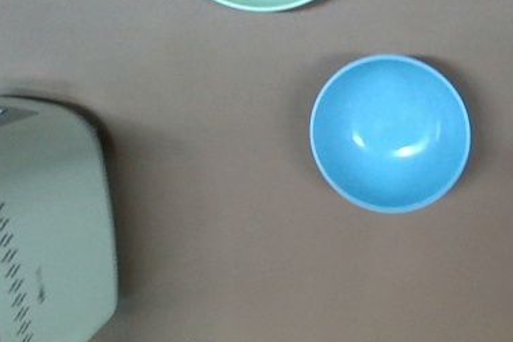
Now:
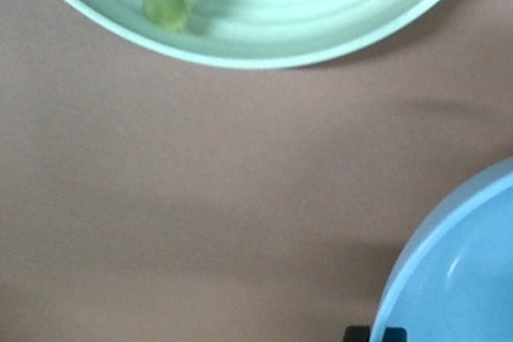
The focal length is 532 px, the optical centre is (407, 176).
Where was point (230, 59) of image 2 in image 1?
[259, 7]
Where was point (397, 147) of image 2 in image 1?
[333, 45]
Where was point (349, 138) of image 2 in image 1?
[312, 42]
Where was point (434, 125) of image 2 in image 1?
[349, 34]
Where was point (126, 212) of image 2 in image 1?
[212, 85]
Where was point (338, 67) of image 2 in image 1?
[305, 10]
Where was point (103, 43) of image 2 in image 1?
[201, 5]
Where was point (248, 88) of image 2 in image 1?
[266, 22]
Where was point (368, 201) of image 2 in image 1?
[323, 72]
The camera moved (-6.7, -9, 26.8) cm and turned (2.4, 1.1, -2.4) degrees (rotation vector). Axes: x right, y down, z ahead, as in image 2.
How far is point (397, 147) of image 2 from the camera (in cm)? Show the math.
In image 1: (333, 45)
Lens distortion: small
Without the rotation = (333, 45) rotated by (-2.4, -1.1, 2.4) degrees = (328, 65)
Parallax in y = 65 - 147 = -82 px
Pixels from centre = 65 - 176 = -111 px
Depth = (focal length * move down - pixels from centre * move ahead) / parallax = (532 * (-9) - (-111) * 26.8) / (-82) = (-4788 - (-2974.8)) / (-82) = -1813.2 / (-82) = 22.1 cm
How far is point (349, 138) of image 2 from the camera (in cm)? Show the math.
In image 1: (312, 42)
Lens distortion: small
Without the rotation = (312, 42) rotated by (-2.4, -1.1, 2.4) degrees = (308, 61)
Parallax in y = 61 - 138 = -77 px
Pixels from centre = 61 - 176 = -115 px
Depth = (focal length * move down - pixels from centre * move ahead) / parallax = (532 * (-9) - (-115) * 26.8) / (-77) = (-4788 - (-3082)) / (-77) = -1706 / (-77) = 22.2 cm
